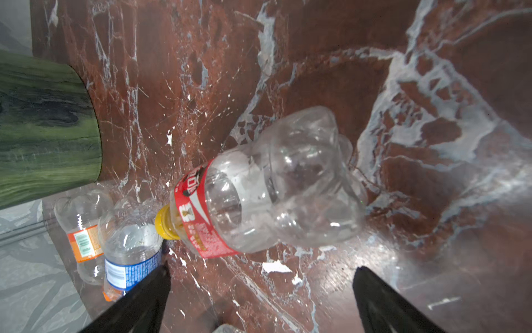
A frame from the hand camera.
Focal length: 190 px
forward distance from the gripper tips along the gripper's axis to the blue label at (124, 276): 6.9 cm.
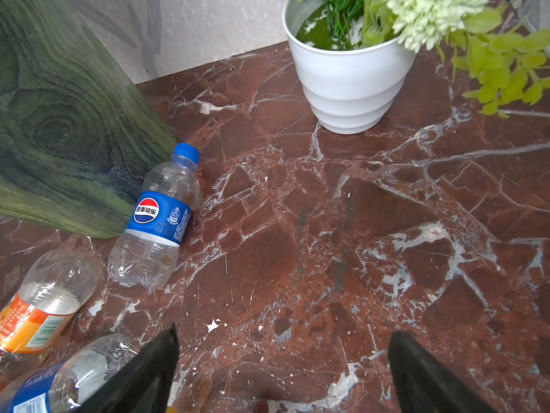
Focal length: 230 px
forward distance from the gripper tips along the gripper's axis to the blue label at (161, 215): 15.4 cm.
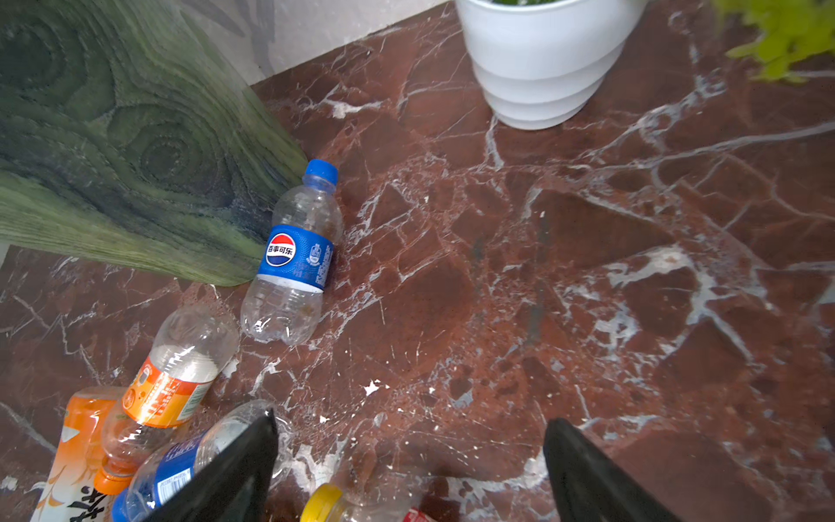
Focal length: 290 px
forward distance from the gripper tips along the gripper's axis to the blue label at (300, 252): 16.1 cm.
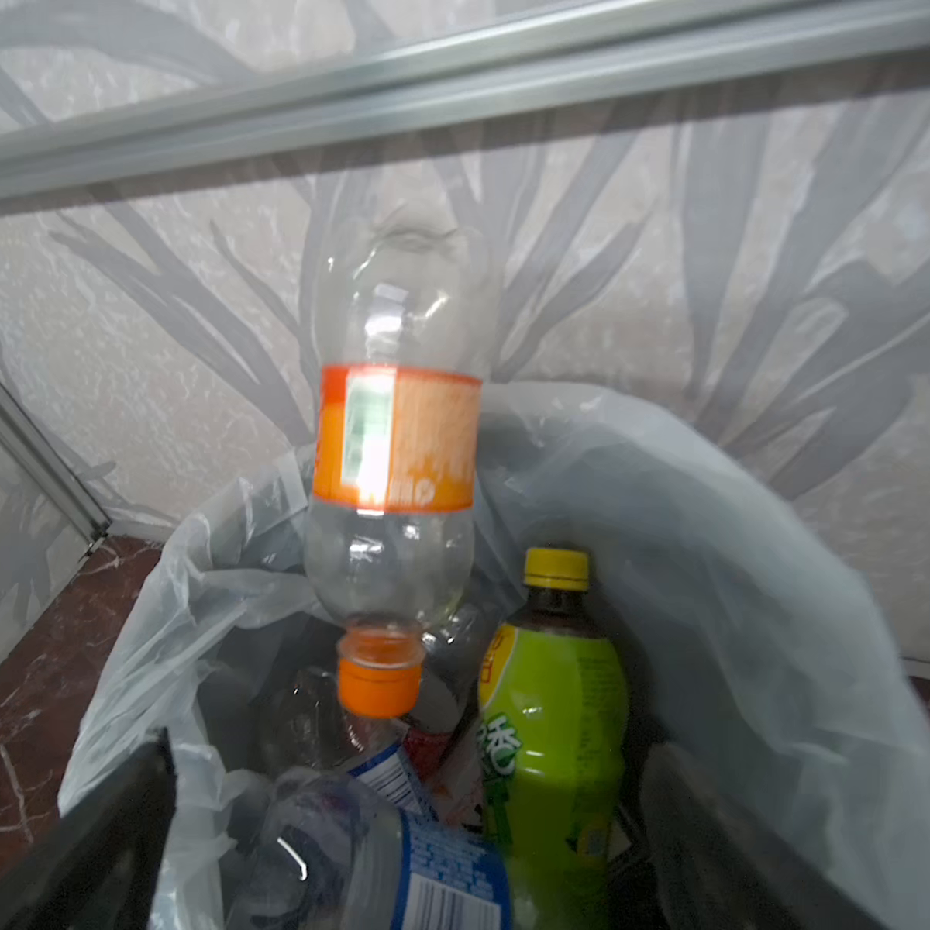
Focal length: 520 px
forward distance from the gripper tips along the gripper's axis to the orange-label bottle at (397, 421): 8.6 cm.
